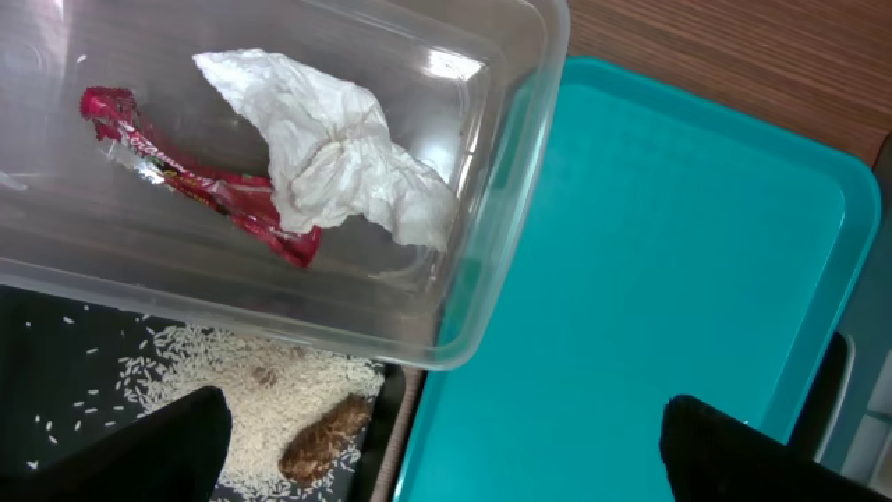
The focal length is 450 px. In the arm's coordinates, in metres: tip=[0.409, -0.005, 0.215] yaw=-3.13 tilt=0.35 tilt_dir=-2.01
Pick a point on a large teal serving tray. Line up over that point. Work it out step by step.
Large teal serving tray: pixel (704, 216)
Going straight down, the gripper lands at: (395, 256)
Gap right in the image ~ 0.232 m
Gap up in the image ~ 0.026 m
Image right, in the arm's axes = (cos(yaw), sin(yaw)) = (cos(-3.13), sin(-3.13)) = (-1.000, -0.012)
Image up, in the arm's axes = (-sin(yaw), cos(yaw)) = (0.012, -1.000)
Move = gap right * image right + gap up * image up = 0.232 * (-1.000, -0.012) + 0.026 * (0.012, -1.000) = (-0.232, -0.029) m
Target = tip + move = (0.409, -0.005) + (-0.232, -0.029) = (0.177, -0.034) m
Distance to move = sqrt((-0.232)**2 + (-0.029)**2) = 0.234 m
Lined up before the move (within 0.02 m)? 0.234 >= 0.02, so no
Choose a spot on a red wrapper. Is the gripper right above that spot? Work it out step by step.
Red wrapper: pixel (237, 194)
Going straight down, the gripper lands at: (395, 256)
Gap right in the image ~ -0.091 m
Gap up in the image ~ 0.041 m
Image right, in the arm's axes = (cos(yaw), sin(yaw)) = (cos(-3.13), sin(-3.13)) = (-1.000, -0.012)
Image up, in the arm's axes = (-sin(yaw), cos(yaw)) = (0.012, -1.000)
Move = gap right * image right + gap up * image up = -0.091 * (-1.000, -0.012) + 0.041 * (0.012, -1.000) = (0.091, -0.040) m
Target = tip + move = (0.409, -0.005) + (0.091, -0.040) = (0.500, -0.045) m
Distance to move = sqrt(0.091**2 + (-0.040)**2) = 0.099 m
Lined up (within 0.02 m)? 0.099 >= 0.02, so no
